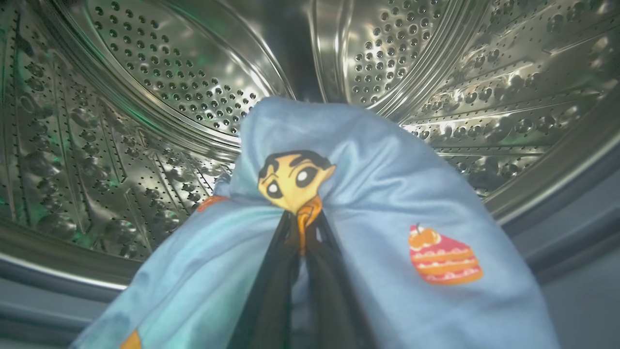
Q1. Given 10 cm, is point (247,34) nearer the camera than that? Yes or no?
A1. No

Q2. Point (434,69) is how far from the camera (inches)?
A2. About 13 in.

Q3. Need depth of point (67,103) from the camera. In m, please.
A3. I'd estimate 0.25 m.

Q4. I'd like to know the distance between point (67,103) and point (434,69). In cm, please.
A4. Roughly 47 cm.

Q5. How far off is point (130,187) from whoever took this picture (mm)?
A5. It's about 272 mm away.

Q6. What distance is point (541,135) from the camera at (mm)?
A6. Maybe 199 mm.

